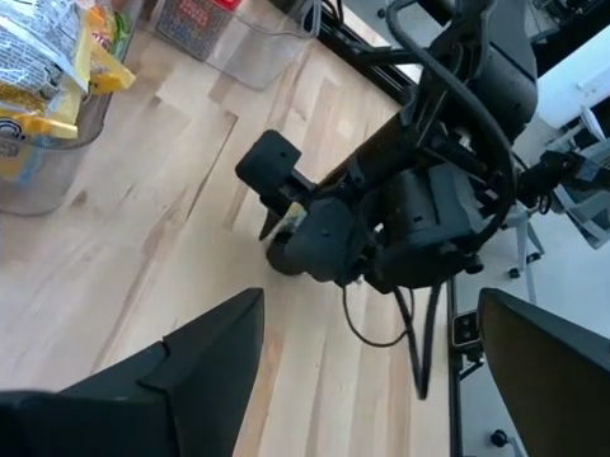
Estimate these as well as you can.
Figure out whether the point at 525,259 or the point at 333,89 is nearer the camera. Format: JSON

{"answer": "point at 333,89"}

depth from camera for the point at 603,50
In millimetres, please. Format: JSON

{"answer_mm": 3506}

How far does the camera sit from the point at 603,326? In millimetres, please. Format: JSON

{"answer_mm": 2722}

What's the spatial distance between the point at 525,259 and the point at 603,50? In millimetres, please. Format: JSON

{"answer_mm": 2444}

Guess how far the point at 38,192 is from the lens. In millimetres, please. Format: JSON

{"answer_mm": 335}

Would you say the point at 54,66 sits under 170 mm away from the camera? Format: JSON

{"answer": false}

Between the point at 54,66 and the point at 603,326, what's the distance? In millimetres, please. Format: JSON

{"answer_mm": 3434}

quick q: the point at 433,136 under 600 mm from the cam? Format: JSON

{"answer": true}

